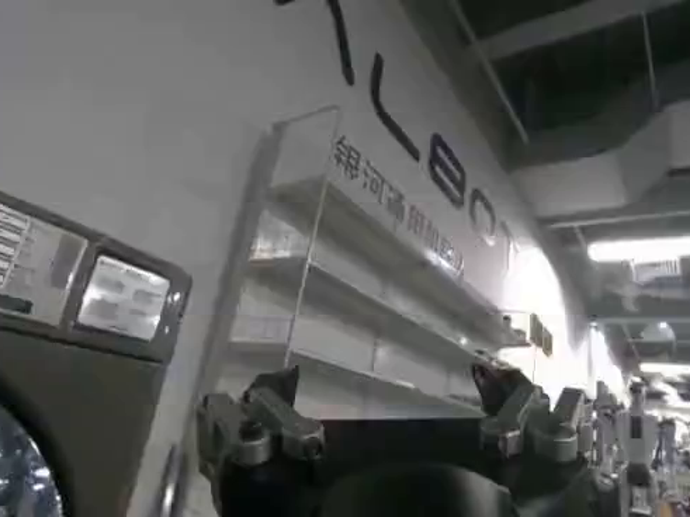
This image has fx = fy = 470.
From this vantage point, how far off is the spot at pixel (373, 42) (feet)? Digits only. 9.4
Depth comparison between the spot at pixel (375, 356) and the spot at pixel (239, 145): which is farther? spot at pixel (375, 356)
what is distance of the spot at pixel (520, 215) to the camera
Answer in feet. Digits only. 17.2
How far is the spot at pixel (375, 356) from the spot at pixel (69, 391) (feet)? Digits only. 6.8
Camera-to-spot at pixel (589, 187) range (feet)? Digits only. 16.0
For my depth test, please say which of the spot at pixel (370, 54) and the spot at pixel (69, 391) is the farther object. spot at pixel (370, 54)
